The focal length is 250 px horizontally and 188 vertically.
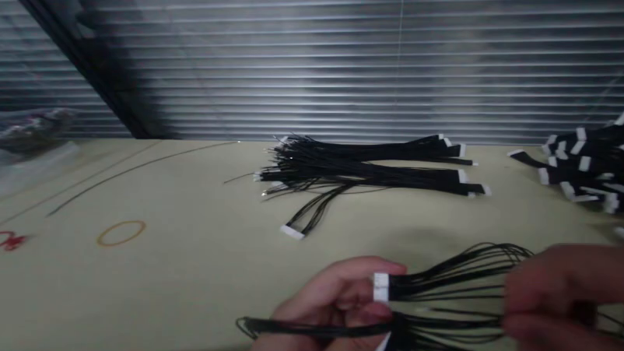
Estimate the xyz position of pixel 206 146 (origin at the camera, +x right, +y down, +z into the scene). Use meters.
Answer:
(-0.200, -0.078, 0.526)

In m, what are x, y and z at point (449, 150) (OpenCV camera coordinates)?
(0.240, -0.056, 0.393)

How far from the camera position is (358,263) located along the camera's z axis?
0.152 m

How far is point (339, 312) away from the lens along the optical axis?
163 mm

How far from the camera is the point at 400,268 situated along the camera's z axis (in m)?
0.145

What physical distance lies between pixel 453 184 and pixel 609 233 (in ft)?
0.553

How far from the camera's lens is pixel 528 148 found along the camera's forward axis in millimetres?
371

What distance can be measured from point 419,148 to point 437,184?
0.382 feet

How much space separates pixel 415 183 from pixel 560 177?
8.19 inches

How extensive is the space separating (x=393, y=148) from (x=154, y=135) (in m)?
0.516

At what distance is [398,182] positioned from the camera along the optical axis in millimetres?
347

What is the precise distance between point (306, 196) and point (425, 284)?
23.0 centimetres

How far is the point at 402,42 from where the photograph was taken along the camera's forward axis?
0.480 m

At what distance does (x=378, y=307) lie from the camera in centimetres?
13.7

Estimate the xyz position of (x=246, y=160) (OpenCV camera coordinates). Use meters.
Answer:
(-0.108, -0.035, 0.452)

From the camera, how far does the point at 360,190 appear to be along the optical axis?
34.4 centimetres

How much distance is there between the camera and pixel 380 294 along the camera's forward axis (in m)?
0.143

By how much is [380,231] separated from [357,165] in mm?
155
